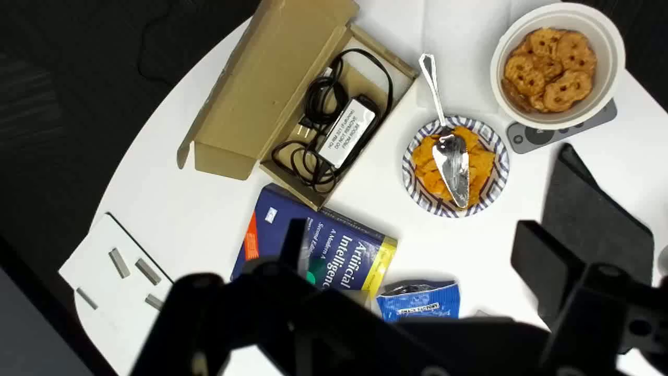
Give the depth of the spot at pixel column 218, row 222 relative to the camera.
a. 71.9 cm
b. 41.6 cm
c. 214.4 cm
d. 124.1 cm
a
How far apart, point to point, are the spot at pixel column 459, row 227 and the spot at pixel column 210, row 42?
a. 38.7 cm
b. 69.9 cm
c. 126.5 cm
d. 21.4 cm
c
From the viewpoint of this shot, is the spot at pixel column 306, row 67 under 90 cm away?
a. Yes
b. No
a
